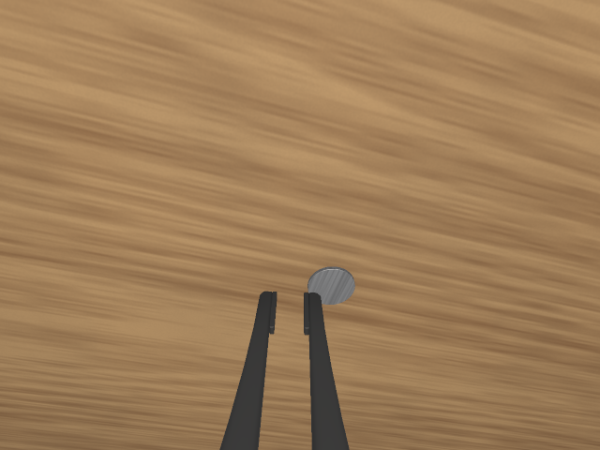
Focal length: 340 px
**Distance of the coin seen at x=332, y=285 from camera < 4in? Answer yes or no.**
No.

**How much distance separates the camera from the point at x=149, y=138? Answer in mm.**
114mm.

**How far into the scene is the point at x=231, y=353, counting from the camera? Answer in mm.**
173mm.

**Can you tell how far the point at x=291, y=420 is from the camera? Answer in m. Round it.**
0.21m.

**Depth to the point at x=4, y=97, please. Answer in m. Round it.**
0.11m.

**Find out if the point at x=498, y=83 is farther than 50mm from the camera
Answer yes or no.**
Yes.

